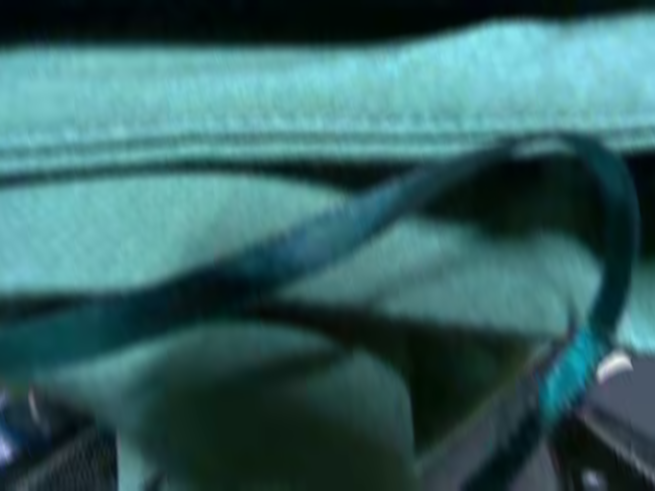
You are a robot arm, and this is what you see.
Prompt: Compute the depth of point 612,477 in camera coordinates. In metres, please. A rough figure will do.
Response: 0.07 metres

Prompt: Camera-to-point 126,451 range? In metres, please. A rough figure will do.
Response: 0.09 metres

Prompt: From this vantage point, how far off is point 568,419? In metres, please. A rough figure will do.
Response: 0.09 metres

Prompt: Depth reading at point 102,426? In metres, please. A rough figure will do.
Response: 0.08 metres

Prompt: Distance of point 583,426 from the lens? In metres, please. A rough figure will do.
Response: 0.08 metres

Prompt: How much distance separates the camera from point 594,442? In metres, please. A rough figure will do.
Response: 0.08 metres

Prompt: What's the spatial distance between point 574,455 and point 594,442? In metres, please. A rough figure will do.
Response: 0.01 metres

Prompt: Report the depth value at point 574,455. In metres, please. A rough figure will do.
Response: 0.08 metres

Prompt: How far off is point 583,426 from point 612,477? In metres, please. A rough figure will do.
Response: 0.01 metres

